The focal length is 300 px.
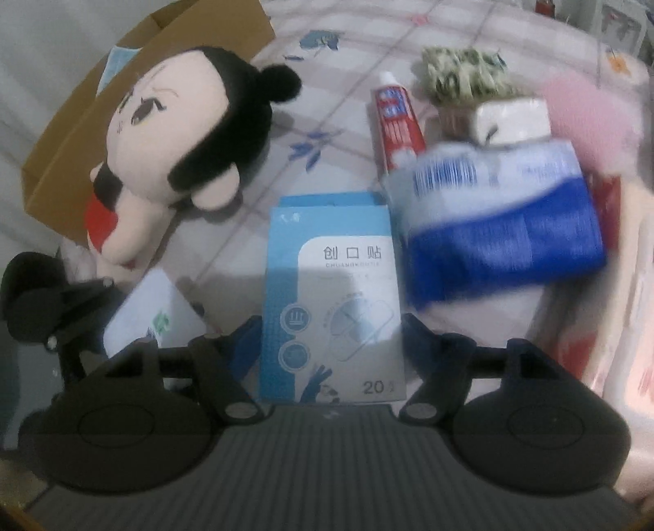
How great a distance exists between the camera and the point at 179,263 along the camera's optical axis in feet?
0.79

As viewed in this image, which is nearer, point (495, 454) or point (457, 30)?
point (495, 454)

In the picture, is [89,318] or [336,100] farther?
[336,100]

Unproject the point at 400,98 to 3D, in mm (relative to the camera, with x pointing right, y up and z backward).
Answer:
(52, 126, -206)

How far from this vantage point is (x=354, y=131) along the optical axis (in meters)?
0.25

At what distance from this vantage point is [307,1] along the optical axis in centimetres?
37.1

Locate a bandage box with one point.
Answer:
[331,311]

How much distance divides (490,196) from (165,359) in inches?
6.23

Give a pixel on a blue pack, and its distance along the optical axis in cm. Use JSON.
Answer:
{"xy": [499, 228], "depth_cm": 13.6}

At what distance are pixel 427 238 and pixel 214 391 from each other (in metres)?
0.12

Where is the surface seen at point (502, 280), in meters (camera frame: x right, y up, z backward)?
(0.084, -0.008, -0.135)

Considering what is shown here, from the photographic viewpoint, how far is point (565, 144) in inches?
5.60

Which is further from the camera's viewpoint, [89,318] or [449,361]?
[89,318]

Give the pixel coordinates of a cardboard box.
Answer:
(82, 134)

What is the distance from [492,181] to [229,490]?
16.5 cm

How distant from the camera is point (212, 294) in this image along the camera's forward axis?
0.22 m

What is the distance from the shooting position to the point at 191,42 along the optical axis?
262 mm

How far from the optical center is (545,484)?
3.1cm

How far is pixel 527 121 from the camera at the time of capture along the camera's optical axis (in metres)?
0.14
